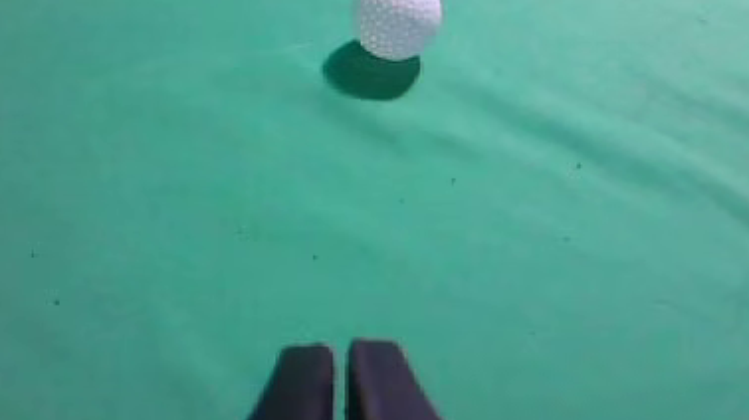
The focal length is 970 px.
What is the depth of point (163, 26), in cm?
44.6
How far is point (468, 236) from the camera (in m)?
0.365
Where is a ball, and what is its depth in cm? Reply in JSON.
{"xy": [397, 6], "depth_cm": 41.1}
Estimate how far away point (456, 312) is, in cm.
33.9
